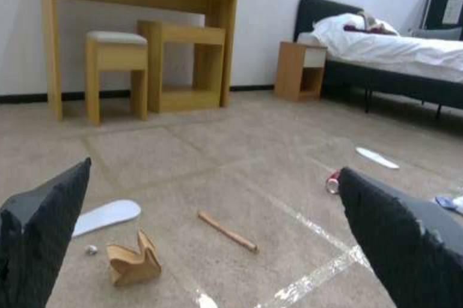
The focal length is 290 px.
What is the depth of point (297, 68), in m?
2.831
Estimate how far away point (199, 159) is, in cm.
148.9
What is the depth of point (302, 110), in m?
2.645
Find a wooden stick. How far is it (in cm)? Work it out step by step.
Position in the image: (204, 217)
Edge pixels: (198, 213), (258, 251)
Apparent span = √((258 - 198)² + (251 - 213)²) = 71 px
Real span ≈ 23.7 cm
Depth = focal length · real span / apparent span = 290 · 23.7 / 71 = 96.8 cm
